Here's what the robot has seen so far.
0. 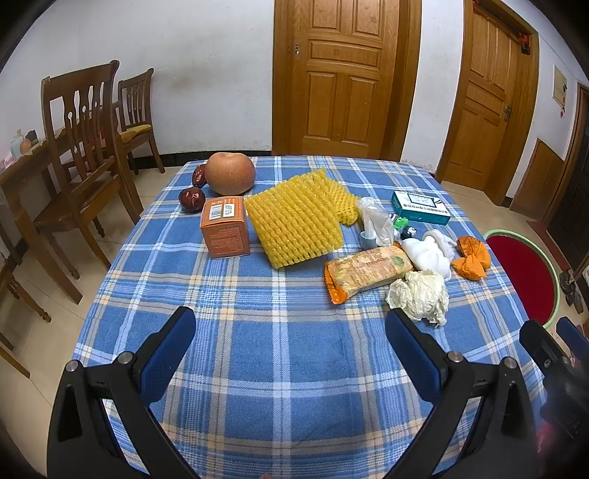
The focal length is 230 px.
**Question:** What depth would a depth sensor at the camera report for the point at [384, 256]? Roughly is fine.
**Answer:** 22 cm

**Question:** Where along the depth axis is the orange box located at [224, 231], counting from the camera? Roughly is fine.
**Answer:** 21 cm

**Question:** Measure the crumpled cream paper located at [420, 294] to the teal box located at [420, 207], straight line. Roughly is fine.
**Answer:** 18 cm

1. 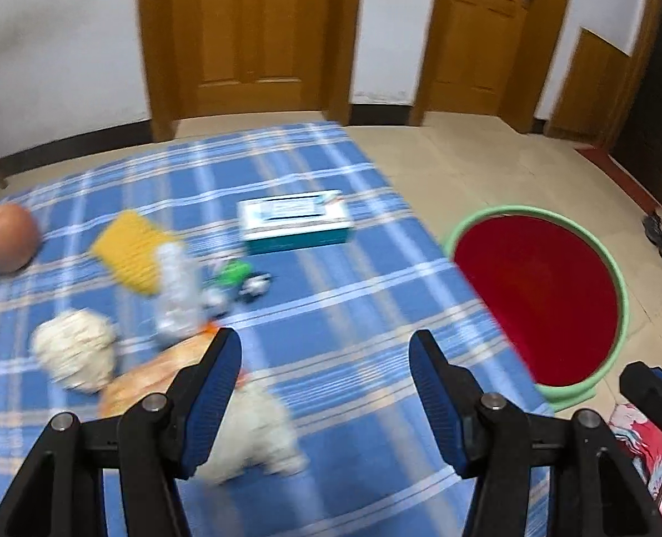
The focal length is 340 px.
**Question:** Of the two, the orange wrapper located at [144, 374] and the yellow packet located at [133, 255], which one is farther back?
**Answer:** The yellow packet

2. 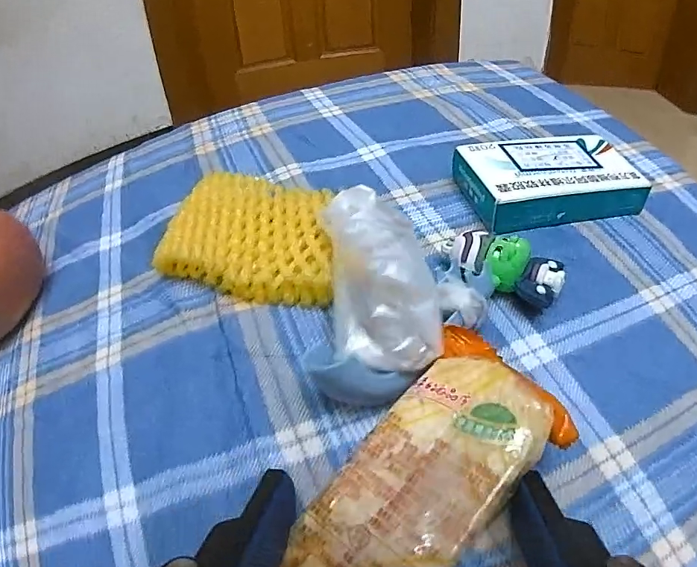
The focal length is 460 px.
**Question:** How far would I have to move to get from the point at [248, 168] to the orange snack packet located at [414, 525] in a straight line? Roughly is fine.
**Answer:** 21 cm

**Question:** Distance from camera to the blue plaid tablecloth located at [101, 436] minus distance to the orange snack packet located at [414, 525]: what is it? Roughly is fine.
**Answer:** 5 cm

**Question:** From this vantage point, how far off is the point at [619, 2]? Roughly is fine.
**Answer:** 149 cm

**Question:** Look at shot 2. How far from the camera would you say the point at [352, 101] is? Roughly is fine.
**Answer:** 31 cm

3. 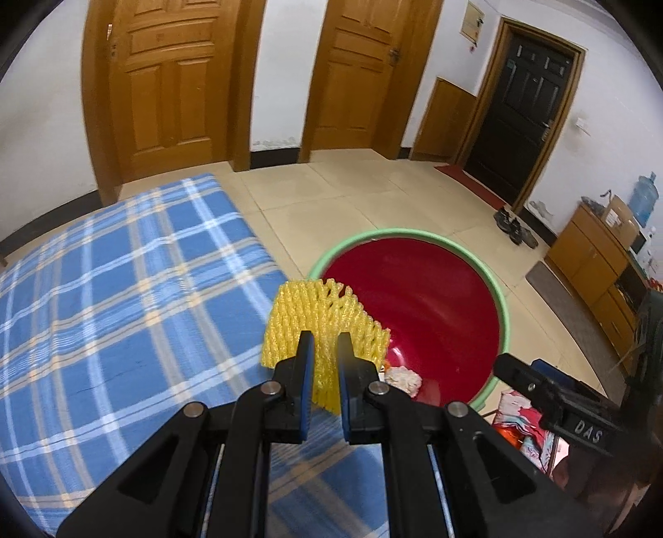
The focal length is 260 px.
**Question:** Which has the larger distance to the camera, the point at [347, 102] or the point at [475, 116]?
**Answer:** The point at [475, 116]

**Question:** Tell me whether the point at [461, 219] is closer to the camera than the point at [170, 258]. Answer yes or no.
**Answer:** No

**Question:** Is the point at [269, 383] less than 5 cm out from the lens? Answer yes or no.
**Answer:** No

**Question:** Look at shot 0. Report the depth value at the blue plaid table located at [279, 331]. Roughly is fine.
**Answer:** 18 cm

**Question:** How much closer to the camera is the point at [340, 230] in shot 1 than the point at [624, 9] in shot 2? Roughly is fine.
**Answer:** 124 cm

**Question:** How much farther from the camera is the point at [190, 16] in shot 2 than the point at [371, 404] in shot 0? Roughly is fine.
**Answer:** 120 cm

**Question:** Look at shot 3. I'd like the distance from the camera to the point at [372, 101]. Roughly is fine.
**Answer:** 176 cm

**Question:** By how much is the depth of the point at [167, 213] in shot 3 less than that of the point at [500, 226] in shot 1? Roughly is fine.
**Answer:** 14 cm

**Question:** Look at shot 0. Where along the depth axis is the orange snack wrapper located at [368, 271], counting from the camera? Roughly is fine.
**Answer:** 20 cm

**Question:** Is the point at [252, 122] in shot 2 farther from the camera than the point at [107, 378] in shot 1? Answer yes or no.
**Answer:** Yes

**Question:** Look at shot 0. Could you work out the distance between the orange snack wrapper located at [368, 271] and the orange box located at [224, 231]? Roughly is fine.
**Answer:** 14 cm

